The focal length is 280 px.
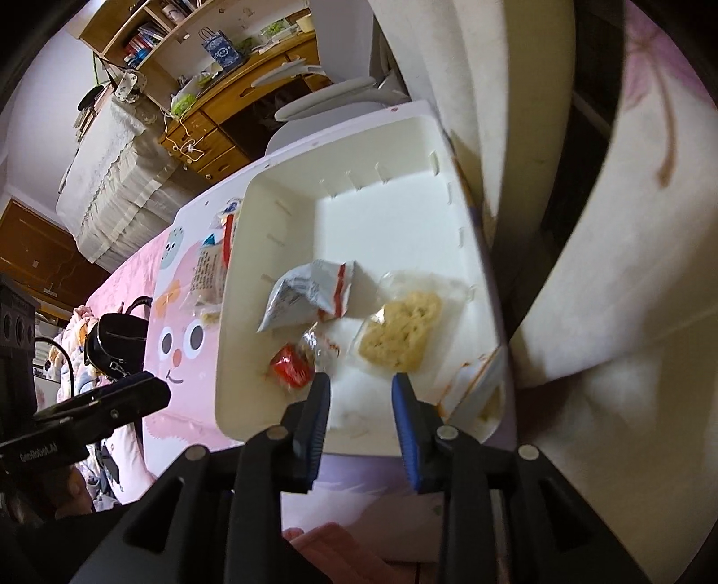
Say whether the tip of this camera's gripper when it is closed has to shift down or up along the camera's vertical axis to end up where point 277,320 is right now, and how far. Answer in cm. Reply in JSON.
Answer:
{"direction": "up", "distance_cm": 2.4}

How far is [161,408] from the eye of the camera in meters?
0.120

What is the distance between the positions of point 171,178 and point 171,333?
133.2 centimetres

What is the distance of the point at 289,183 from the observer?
33.6 centimetres

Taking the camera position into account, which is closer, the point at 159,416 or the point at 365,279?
the point at 365,279

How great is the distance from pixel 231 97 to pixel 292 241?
1.144 m

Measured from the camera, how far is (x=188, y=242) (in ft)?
1.670

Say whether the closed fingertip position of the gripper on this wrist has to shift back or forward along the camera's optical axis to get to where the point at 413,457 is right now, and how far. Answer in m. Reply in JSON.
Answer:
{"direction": "back", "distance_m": 0.057}

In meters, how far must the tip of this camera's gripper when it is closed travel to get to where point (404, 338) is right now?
0.119

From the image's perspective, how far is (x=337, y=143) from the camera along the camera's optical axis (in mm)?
281

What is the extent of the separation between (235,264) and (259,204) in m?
0.099

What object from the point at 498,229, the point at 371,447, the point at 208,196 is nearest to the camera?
the point at 371,447

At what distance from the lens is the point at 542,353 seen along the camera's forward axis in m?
0.133

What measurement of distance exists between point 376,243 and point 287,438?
0.271m

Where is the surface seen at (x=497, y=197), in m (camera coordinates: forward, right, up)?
(0.181, 0.106, 0.086)

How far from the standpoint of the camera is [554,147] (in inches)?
6.32

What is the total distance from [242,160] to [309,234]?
1.303 m

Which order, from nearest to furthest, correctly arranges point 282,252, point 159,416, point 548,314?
point 548,314
point 282,252
point 159,416

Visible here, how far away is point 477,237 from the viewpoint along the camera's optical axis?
180 mm

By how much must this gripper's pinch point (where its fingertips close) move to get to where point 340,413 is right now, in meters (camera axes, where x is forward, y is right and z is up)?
(0.144, -0.022, -0.072)

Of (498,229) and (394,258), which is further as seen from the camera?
(394,258)

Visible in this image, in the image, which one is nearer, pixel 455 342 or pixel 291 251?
pixel 455 342

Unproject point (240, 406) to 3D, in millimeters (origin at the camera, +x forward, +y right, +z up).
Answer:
(250, -123, -100)

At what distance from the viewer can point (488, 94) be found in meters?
0.106

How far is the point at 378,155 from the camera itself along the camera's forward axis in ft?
0.972

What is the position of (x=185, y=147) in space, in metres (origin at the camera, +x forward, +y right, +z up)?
(1.058, -0.940, 0.869)

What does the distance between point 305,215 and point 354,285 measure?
0.143m
